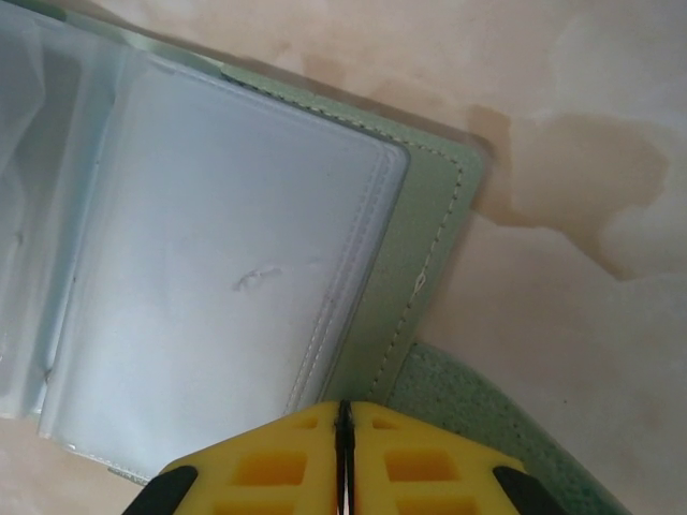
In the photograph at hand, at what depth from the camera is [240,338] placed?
0.093 m

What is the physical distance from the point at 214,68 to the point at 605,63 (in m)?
0.079

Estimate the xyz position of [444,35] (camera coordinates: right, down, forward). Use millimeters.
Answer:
(20, -46, 84)

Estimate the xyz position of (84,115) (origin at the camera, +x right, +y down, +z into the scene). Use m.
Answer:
(-0.058, -0.033, 0.093)

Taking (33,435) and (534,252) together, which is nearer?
(534,252)

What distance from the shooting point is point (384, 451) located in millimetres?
69

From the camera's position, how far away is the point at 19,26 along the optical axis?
0.305 feet

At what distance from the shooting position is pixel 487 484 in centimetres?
5.9

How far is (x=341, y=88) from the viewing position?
0.294ft

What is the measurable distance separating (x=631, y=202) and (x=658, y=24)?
0.107 feet

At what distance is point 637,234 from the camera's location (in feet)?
0.270

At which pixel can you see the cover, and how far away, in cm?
(412, 290), 9.0 cm

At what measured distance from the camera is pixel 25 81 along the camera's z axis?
0.308ft

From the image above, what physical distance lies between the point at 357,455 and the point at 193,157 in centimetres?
6.7

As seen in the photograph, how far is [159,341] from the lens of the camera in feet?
0.317

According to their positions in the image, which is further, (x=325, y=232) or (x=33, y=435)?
(x=33, y=435)

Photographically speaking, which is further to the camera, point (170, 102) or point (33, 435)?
point (33, 435)

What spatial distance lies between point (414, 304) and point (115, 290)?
0.224 ft
